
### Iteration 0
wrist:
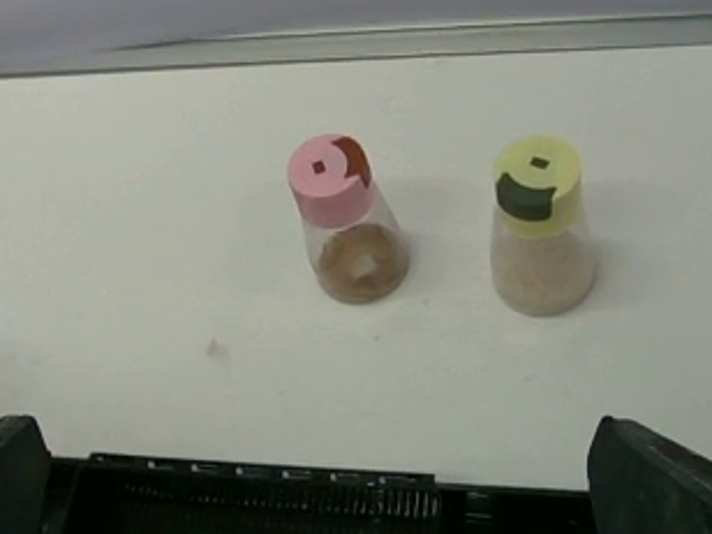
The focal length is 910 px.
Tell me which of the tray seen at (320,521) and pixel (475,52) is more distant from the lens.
From the camera's viewpoint, the farther of the tray seen at (320,521) and pixel (475,52) is pixel (475,52).
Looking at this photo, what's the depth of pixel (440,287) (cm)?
The camera sees pixel (440,287) at a depth of 59.4 centimeters.

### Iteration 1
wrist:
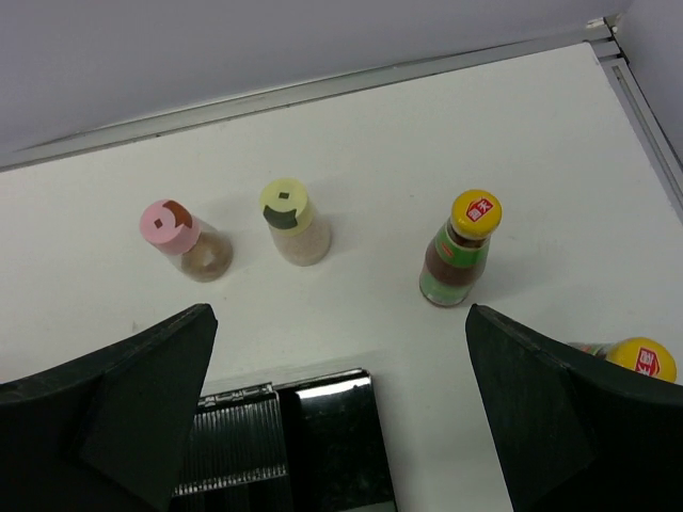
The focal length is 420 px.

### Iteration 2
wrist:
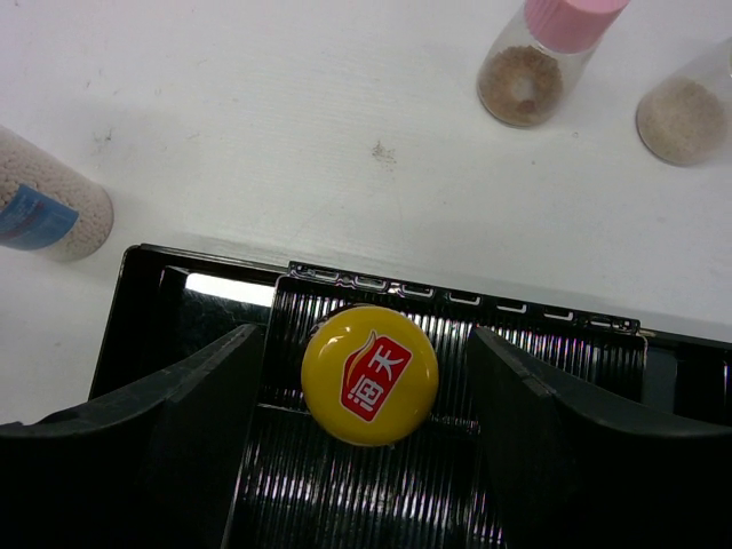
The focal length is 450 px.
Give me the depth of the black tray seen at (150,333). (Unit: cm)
Along the camera's viewing axis, the black tray seen at (150,333) is 28.4 centimeters out.
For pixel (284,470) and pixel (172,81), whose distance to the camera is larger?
Of pixel (284,470) and pixel (172,81), the one farther from the camera is pixel (172,81).
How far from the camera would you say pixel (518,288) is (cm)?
The distance between the lens and pixel (518,288) is 30.5 centimeters.
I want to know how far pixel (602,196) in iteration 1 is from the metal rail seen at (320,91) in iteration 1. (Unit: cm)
The 3D distance between pixel (602,196) in iteration 1 and the metal rail seen at (320,91) in iteration 1 comes to 37.1 centimeters.
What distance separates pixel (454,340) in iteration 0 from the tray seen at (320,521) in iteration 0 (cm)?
Pixel (454,340) in iteration 0 and the tray seen at (320,521) in iteration 0 are 14.1 centimeters apart.
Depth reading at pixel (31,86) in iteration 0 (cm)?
The estimated depth of pixel (31,86) in iteration 0 from the camera is 78.8 centimeters.
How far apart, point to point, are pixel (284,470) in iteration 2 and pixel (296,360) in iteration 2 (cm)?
The direct distance between pixel (284,470) in iteration 2 and pixel (296,360) in iteration 2 works out to 7.1 centimeters.
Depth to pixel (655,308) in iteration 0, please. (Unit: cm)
From the lens, pixel (655,308) in iteration 0 is about 55.6 centimeters away.
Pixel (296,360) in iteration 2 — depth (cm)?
Seen from the camera, pixel (296,360) in iteration 2 lies at a depth of 26.4 centimeters.
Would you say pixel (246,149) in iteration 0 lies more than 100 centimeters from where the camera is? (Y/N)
N.
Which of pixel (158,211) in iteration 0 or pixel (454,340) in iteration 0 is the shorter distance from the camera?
Depth-wise, of pixel (158,211) in iteration 0 and pixel (454,340) in iteration 0, the nearer is pixel (454,340) in iteration 0.
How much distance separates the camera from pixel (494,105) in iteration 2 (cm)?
Seen from the camera, pixel (494,105) in iteration 2 lies at a depth of 31.6 centimeters.
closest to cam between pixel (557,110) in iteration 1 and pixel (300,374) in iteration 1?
Between pixel (557,110) in iteration 1 and pixel (300,374) in iteration 1, the lens is nearest to pixel (300,374) in iteration 1.
